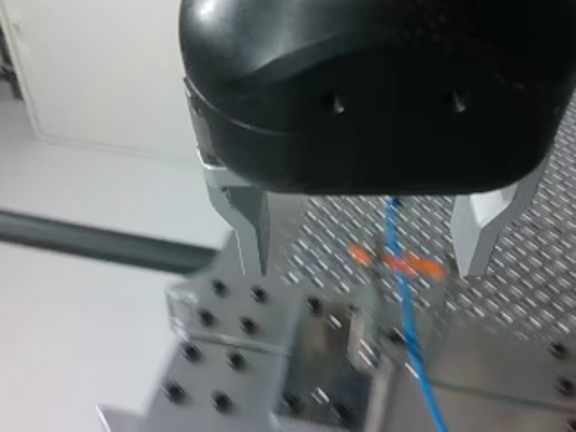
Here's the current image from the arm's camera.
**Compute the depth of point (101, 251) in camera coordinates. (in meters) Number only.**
0.49

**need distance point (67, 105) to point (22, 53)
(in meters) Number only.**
0.18

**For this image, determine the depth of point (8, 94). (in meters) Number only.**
2.05

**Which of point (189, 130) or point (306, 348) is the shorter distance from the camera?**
point (306, 348)

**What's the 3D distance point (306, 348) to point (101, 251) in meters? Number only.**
0.22

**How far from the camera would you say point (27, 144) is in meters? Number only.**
1.81

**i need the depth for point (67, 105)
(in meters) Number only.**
1.73

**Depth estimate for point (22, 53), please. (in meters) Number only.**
1.66

